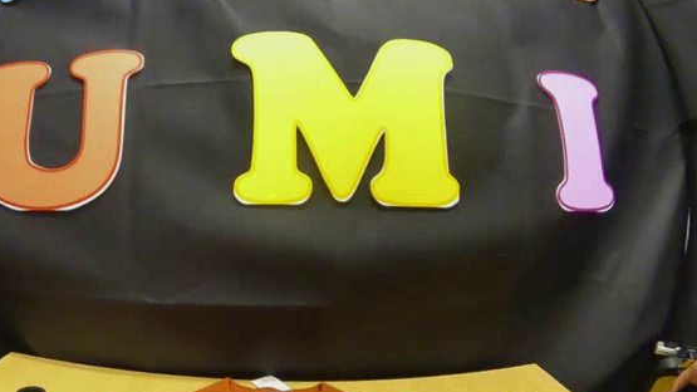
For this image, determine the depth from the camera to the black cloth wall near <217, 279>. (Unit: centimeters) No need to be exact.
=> ~56 cm
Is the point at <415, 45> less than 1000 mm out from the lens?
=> yes
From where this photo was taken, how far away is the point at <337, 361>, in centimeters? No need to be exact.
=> ~64 cm
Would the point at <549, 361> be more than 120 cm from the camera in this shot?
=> no
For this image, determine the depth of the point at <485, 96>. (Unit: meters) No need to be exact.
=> ~0.63 m
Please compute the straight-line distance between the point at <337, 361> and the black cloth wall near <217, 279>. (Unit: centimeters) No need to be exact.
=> ~27 cm
